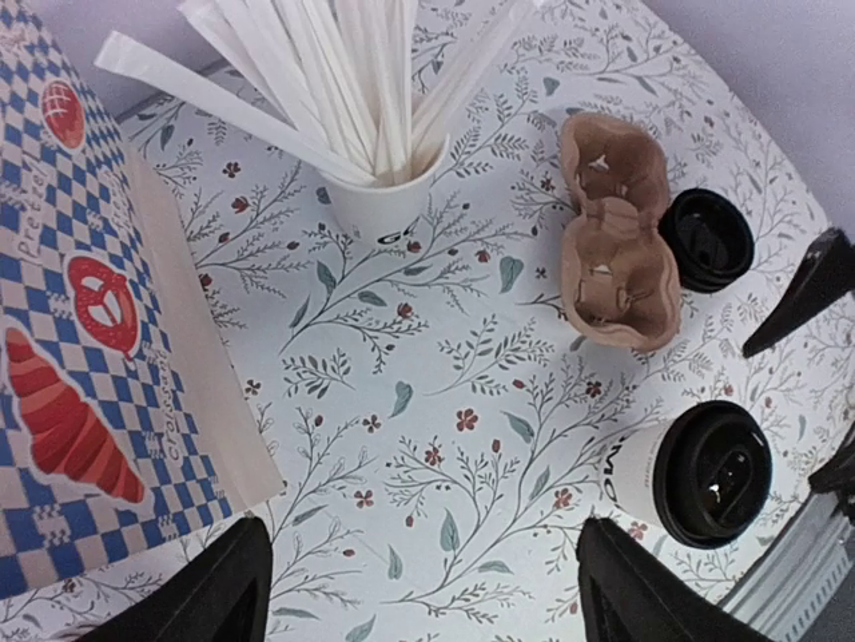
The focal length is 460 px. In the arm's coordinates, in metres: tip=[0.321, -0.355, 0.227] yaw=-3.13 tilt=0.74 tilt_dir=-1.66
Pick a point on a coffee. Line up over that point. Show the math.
Coffee: pixel (695, 475)
Where the gripper would land: (395, 478)
Offset right in the image: about 0.153 m
Offset up in the image: about -0.001 m
Image right, in the arm's axes = (cos(yaw), sin(yaw)) = (cos(-3.13), sin(-3.13)) = (-1.000, -0.012)
Image up, in the arm's axes = (-sin(yaw), cos(yaw)) = (0.012, -1.000)
Move = offset right * image right + offset up * image up = 0.153 * (-1.000, -0.012) + (-0.001) * (0.012, -1.000) = (-0.153, -0.001) m
Goal = tip + move = (0.321, -0.355) + (-0.153, -0.001) = (0.168, -0.356) m
Distance to move = sqrt((-0.153)^2 + (-0.001)^2) = 0.153 m
Lined up to begin with (within 0.02 m)? 0.153 >= 0.02, so no
